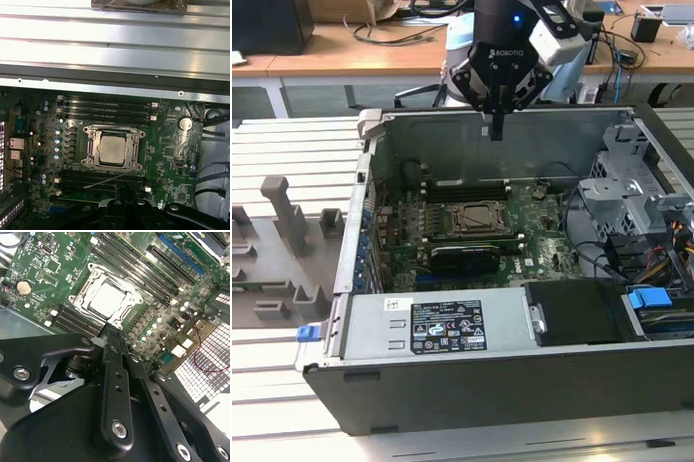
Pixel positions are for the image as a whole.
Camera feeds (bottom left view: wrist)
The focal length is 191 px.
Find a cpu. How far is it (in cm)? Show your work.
Position in the image: (107, 298)
Edge pixels: (99, 312), (115, 288)
Apparent size = √((115 − 99)² + (312 − 288)²) = 29 px
True size ≈ 4.4 cm
Distance from the camera = focal length × true size / apparent size = 191 × 4.4 / 29 = 29.0 cm
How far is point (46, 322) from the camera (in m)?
0.295
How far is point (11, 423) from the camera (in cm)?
6.4
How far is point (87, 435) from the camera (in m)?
0.065
